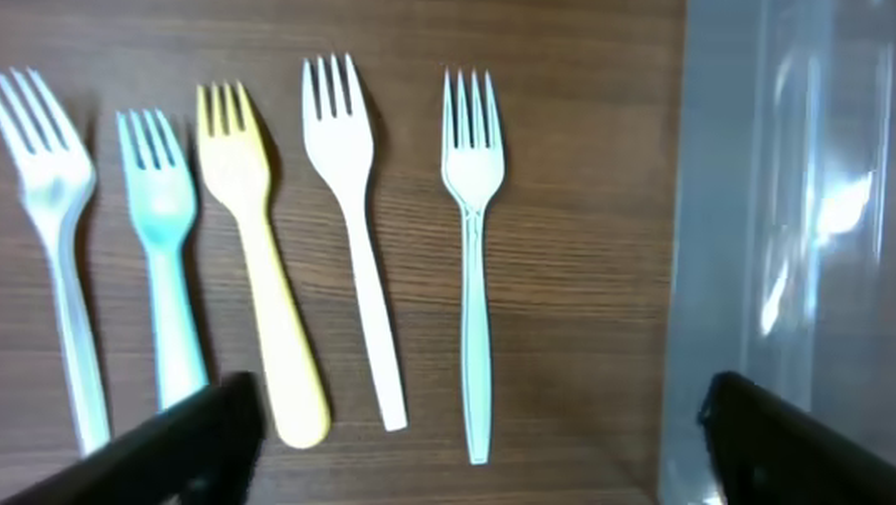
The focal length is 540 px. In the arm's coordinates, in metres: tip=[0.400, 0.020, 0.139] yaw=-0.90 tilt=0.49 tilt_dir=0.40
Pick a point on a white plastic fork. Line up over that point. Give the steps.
White plastic fork: pixel (45, 147)
Going straight down, the gripper lands at: (439, 284)
Gap right in the image ≈ -0.162 m
Gap up in the image ≈ 0.057 m
Image right, in the arm's axes = (cos(yaw), sin(yaw)) = (cos(-0.90), sin(-0.90)) = (0.622, -0.783)
Image up, in the arm's axes = (-sin(yaw), cos(yaw)) = (0.783, 0.622)
Move = gap right · image right + gap up · image up = -0.162 · (0.622, -0.783) + 0.057 · (0.783, 0.622) = (-0.056, 0.162) m
Target = tip + move = (0.400, 0.020) + (-0.056, 0.162) = (0.344, 0.182) m
Distance to move = √((-0.056)² + 0.162²) = 0.171 m
Already lined up (within 0.02 m)? 0.171 ≥ 0.02, so no
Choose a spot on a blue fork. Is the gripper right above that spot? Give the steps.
Blue fork: pixel (160, 187)
Going straight down, the gripper lands at: (439, 284)
Gap right in the image ≈ -0.117 m
Gap up in the image ≈ 0.041 m
Image right, in the arm's axes = (cos(yaw), sin(yaw)) = (cos(-0.90), sin(-0.90)) = (0.622, -0.783)
Image up, in the arm's axes = (-sin(yaw), cos(yaw)) = (0.783, 0.622)
Move = gap right · image right + gap up · image up = -0.117 · (0.622, -0.783) + 0.041 · (0.783, 0.622) = (-0.041, 0.117) m
Target = tip + move = (0.400, 0.020) + (-0.041, 0.117) = (0.359, 0.137) m
Distance to move = √((-0.041)² + 0.117²) = 0.124 m
Lined up (within 0.02 m)? 0.124 ≥ 0.02, so no
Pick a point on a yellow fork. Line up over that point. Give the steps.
Yellow fork: pixel (233, 164)
Going straight down, the gripper lands at: (439, 284)
Gap right in the image ≈ -0.087 m
Gap up in the image ≈ 0.051 m
Image right, in the arm's axes = (cos(yaw), sin(yaw)) = (cos(-0.90), sin(-0.90)) = (0.622, -0.783)
Image up, in the arm's axes = (-sin(yaw), cos(yaw)) = (0.783, 0.622)
Move = gap right · image right + gap up · image up = -0.087 · (0.622, -0.783) + 0.051 · (0.783, 0.622) = (-0.014, 0.100) m
Target = tip + move = (0.400, 0.020) + (-0.014, 0.100) = (0.386, 0.120) m
Distance to move = √((-0.014)² + 0.100²) = 0.101 m
Already lined up (within 0.02 m)? 0.101 ≥ 0.02, so no
